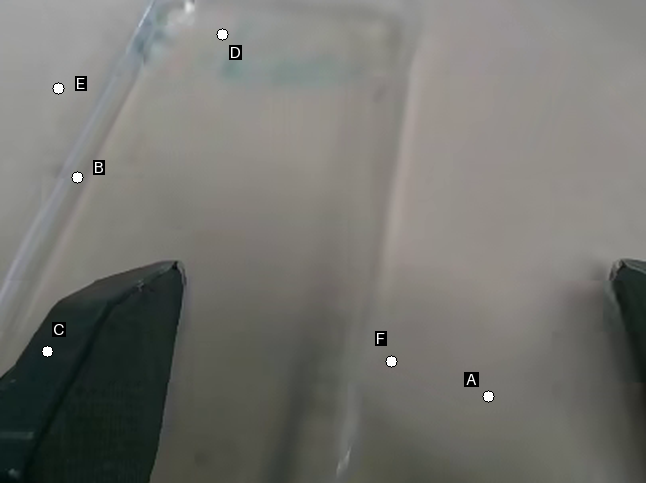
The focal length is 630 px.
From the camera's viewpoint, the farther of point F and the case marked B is the case marked B.
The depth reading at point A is 9.4 cm.
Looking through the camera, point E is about 13.8 cm away.
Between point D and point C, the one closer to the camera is point C.
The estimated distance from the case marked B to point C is 6.4 cm.
